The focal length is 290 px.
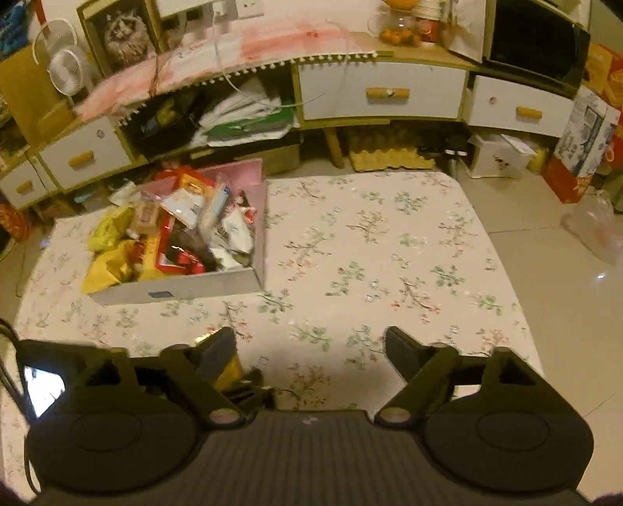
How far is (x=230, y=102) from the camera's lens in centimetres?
70.0

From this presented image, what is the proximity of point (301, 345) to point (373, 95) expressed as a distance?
670 millimetres

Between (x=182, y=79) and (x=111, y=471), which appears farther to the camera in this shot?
(x=182, y=79)

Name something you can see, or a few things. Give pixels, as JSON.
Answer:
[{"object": "bar", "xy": [230, 370]}]

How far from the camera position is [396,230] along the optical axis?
357 millimetres

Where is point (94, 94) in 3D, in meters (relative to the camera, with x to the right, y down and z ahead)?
(-0.666, -0.526, 0.595)

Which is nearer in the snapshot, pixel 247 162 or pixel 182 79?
pixel 247 162

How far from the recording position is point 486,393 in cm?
5.8

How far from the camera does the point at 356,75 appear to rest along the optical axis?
61.7 centimetres

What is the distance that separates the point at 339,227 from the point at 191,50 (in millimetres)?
698

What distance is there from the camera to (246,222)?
1.019ft

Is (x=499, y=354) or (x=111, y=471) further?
(x=499, y=354)

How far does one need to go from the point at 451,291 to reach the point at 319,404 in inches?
7.45

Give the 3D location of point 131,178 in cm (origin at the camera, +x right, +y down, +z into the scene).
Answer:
(-60.5, -29.3, 82.1)

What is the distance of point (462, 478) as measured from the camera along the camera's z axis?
0.04 m

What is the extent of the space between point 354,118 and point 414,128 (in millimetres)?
325

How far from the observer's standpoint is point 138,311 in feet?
1.05

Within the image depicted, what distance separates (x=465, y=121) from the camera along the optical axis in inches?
27.61
